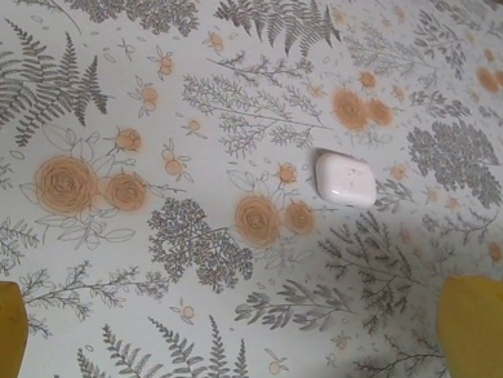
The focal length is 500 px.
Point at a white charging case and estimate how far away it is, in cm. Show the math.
Location: (345, 181)
Edge pixels: (342, 203), (350, 158)
Apparent span = √((350 − 342)² + (203 − 158)²) = 46 px
Real span ≈ 4.0 cm
Distance from the camera = focal length × real span ÷ apparent span = 500 × 4.0 ÷ 46 = 43.5 cm
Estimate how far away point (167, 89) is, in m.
0.403
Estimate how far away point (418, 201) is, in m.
0.492
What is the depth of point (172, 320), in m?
0.324
